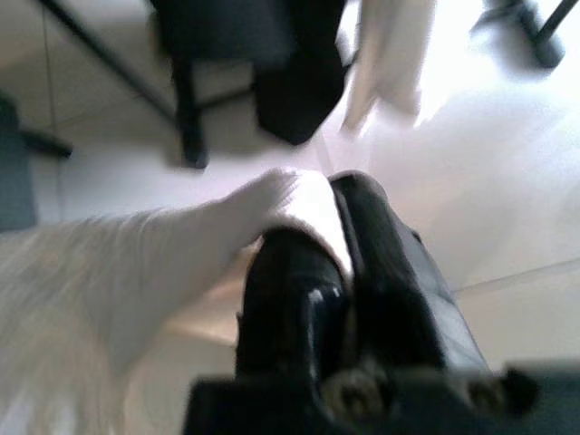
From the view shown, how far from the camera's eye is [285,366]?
6.7 centimetres

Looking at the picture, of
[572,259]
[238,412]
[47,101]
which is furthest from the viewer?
[47,101]

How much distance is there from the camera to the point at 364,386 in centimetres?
6.2

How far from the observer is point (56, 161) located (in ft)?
2.606

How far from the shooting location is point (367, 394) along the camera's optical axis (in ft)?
0.203

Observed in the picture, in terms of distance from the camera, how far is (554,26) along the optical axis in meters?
0.625

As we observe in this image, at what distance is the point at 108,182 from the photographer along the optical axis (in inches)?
30.09

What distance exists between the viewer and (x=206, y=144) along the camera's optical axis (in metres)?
0.720

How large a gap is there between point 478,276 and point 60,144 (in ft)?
2.888

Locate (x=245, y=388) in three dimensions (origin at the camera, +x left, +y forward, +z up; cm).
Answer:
(0.8, 6.1, -3.0)

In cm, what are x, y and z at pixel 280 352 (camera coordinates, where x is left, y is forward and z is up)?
(0.2, 7.0, -2.7)

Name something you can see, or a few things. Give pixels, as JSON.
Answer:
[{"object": "white tiled floor", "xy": [507, 200]}, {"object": "black rack leg", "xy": [185, 117]}]

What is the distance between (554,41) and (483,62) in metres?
0.112

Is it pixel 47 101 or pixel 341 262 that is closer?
pixel 341 262

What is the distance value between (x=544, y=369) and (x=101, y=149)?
0.868 metres

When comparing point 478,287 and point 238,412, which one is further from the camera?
point 478,287

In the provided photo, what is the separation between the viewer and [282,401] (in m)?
0.059

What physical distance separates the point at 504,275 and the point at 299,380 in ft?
2.104
